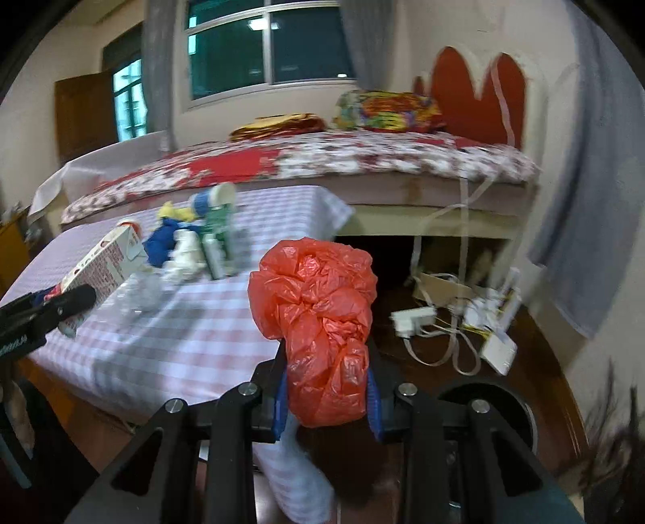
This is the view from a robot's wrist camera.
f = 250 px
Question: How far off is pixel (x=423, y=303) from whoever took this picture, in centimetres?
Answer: roughly 82.9 centimetres

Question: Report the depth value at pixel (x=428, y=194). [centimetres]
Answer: roughly 61.3 centimetres

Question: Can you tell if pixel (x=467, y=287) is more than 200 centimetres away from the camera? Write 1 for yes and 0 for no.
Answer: 0

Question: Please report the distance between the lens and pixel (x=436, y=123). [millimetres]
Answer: roughly 1065 millimetres

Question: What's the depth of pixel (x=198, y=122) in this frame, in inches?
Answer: roughly 68.5 inches

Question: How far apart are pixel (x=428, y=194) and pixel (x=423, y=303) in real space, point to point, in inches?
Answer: roughly 15.4 inches

